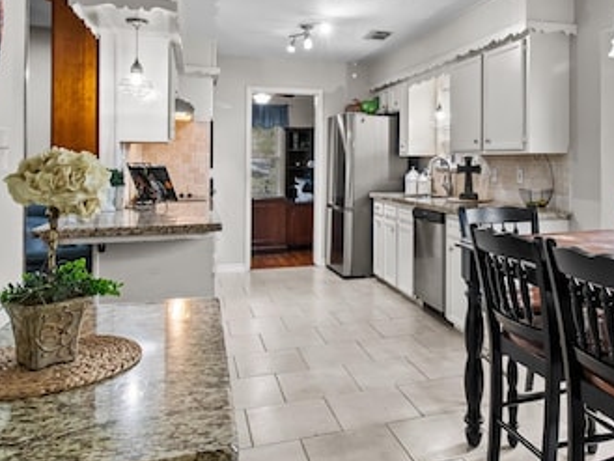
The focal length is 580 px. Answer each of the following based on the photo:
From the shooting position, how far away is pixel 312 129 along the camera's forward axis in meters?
8.77

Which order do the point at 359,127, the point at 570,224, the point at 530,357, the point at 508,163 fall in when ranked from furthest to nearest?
1. the point at 359,127
2. the point at 508,163
3. the point at 570,224
4. the point at 530,357

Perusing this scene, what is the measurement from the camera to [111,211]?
3926mm

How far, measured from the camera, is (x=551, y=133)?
376 centimetres

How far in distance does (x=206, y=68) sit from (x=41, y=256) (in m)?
2.61

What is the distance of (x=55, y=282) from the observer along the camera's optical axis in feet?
4.22

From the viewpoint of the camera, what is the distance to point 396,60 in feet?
20.2

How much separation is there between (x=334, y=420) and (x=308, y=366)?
0.80 m

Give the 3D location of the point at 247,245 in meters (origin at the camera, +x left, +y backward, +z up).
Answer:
(0.65, -7.00, -0.15)

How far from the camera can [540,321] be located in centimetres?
226

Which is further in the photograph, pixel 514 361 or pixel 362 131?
pixel 362 131

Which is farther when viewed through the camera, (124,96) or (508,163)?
(508,163)

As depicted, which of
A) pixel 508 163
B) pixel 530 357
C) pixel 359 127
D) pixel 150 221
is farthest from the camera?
pixel 359 127

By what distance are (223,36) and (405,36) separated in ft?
5.96

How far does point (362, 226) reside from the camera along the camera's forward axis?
6339mm

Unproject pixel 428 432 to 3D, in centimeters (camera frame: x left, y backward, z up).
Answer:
(-59, -280, -95)

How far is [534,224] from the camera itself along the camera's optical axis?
313cm

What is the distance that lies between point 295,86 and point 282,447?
507 centimetres

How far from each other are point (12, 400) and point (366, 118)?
543cm

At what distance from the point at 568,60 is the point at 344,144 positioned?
3044 millimetres

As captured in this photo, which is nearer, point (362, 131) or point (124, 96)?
point (124, 96)

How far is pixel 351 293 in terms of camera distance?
5.68 meters

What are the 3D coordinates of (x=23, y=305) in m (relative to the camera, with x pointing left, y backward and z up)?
(0.54, -1.25, -0.14)
